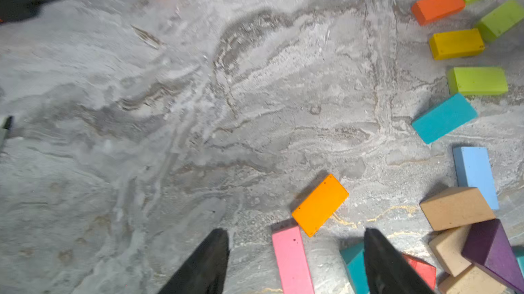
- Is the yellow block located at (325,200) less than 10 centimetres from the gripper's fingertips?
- No
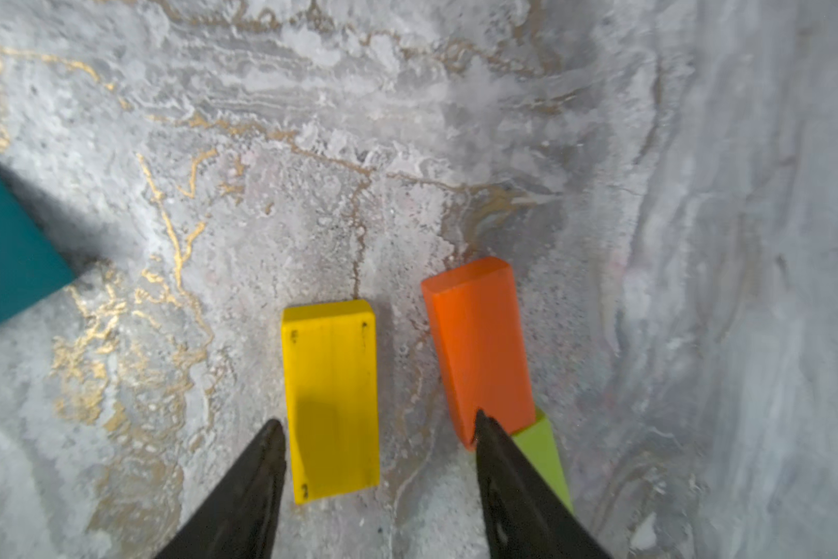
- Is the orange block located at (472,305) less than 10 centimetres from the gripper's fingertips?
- Yes
